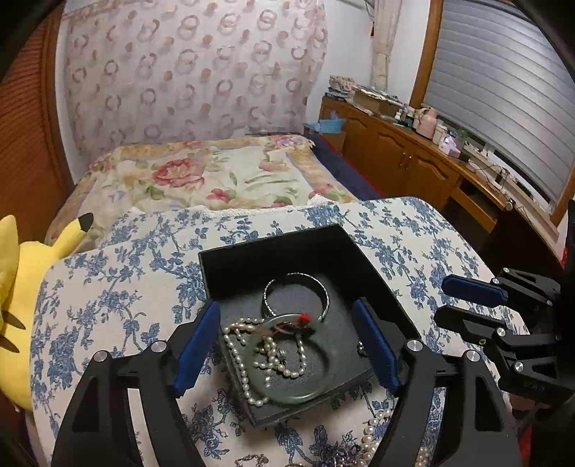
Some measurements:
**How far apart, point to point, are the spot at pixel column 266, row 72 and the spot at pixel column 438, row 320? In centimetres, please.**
Roughly 204.8 centimetres.

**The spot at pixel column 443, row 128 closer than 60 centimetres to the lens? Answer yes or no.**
No.

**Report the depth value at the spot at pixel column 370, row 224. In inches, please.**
Roughly 12.0 inches.

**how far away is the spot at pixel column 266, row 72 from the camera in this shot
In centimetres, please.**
Roughly 146.2 centimetres.

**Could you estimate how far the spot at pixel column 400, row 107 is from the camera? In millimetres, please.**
Roughly 1356 millimetres.

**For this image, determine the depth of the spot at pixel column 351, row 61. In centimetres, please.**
Roughly 157.8 centimetres.

